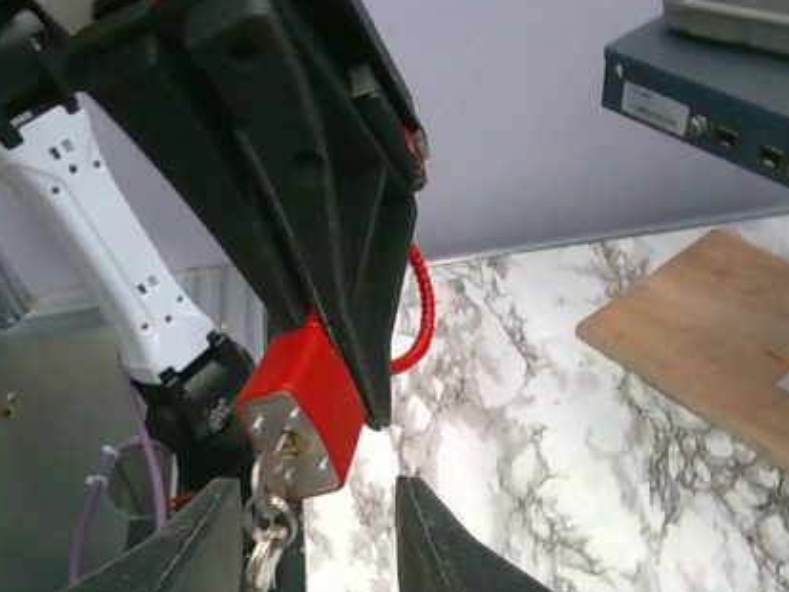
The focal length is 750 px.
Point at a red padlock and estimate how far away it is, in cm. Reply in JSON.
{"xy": [298, 403], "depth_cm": 17.7}
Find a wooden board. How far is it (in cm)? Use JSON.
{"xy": [723, 321], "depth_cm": 71.5}
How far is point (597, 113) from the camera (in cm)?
77.9
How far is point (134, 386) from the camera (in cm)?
58.4
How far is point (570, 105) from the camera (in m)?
0.77
